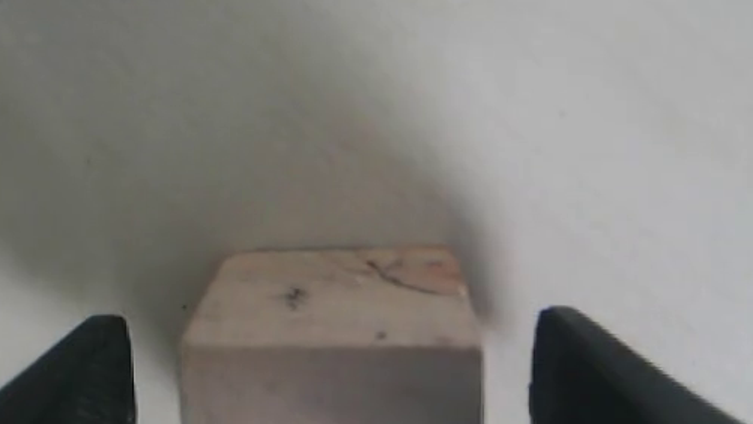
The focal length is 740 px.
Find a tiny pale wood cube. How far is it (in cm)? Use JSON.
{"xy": [332, 393], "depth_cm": 9.9}
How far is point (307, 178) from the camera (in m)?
0.13
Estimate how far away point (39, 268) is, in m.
0.14
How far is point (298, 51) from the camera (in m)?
0.13
